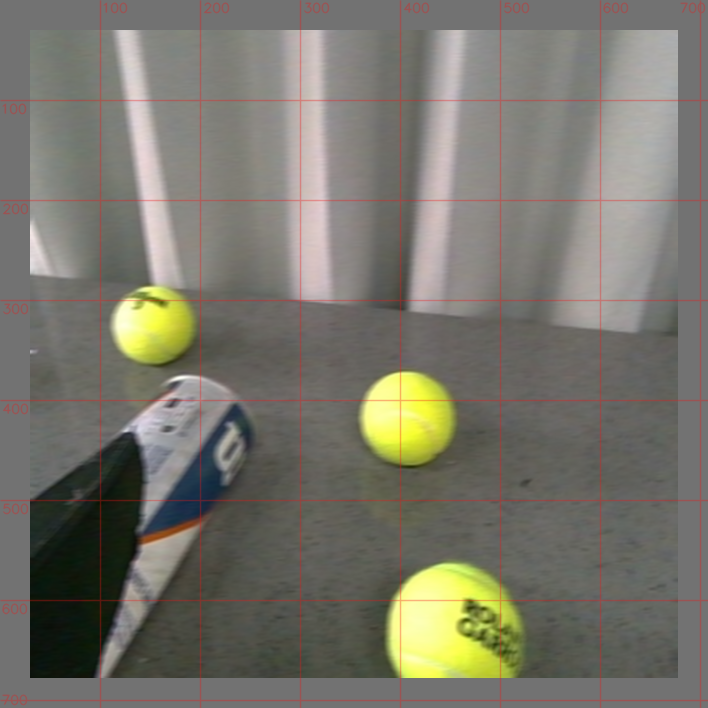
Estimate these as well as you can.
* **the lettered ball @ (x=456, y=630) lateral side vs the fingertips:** right
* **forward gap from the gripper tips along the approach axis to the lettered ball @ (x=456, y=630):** 0.111 meters
